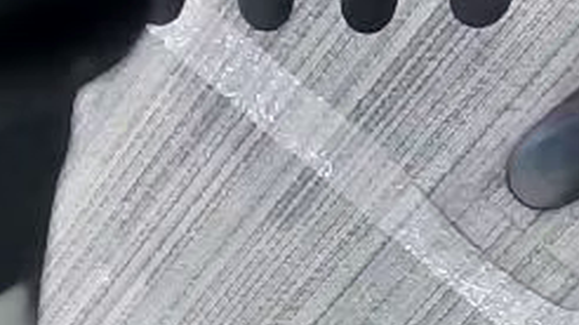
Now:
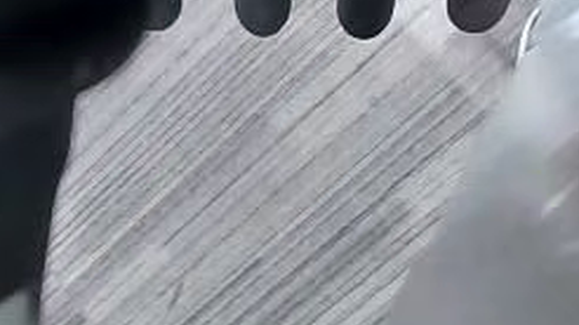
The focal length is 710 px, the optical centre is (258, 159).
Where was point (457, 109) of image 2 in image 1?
[453, 308]
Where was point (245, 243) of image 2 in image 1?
out of view
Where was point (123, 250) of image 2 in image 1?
out of view
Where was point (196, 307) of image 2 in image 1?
out of view
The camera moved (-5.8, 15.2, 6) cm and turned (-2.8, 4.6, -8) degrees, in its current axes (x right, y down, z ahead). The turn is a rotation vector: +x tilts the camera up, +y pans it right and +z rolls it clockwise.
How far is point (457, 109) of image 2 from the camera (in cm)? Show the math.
Match in image 1: (453, 308)
Lens distortion: small
Without the rotation = (453, 308) rotated by (2.8, -4.6, 8) degrees = (372, 291)
Disparity in y = 291 - 109 = 182 px
Pixels from centre = 291 - 159 = 132 px
Depth = (focal length * move down - pixels from centre * move ahead) / disparity = (710 * 15.2 - 132 * 6) / 182 = (10792 - 792) / 182 = 10000 / 182 = 54.9 cm
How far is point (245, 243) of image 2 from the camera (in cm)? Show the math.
Match in image 1: out of view, so can't triangulate
Depth ~ 58.8 cm
